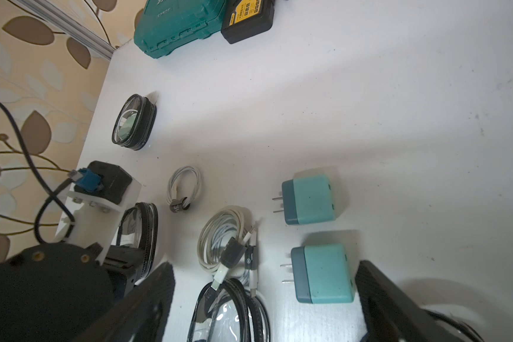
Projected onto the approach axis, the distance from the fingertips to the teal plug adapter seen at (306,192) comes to 3.8 inches.
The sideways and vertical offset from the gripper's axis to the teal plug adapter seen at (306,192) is 1.7 inches right and 0.9 inches down.
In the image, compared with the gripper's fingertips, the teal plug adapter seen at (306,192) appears higher.
